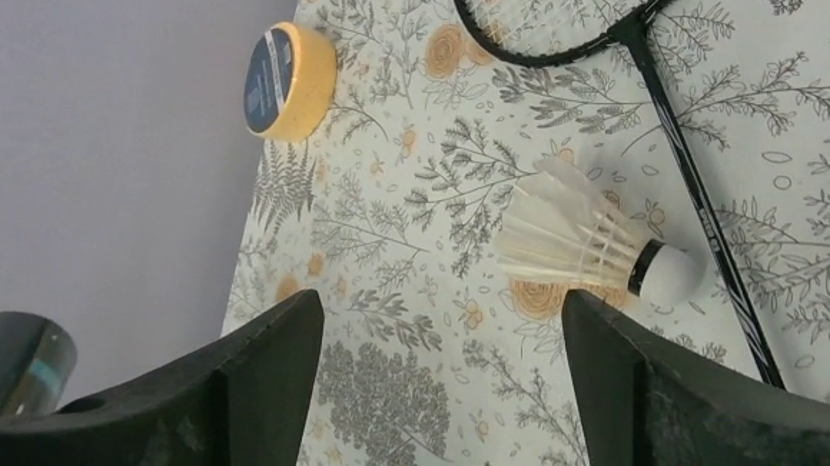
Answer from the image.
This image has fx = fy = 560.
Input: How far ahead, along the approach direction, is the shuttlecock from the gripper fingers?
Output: 8 centimeters.
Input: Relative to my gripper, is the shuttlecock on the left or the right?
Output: Right.
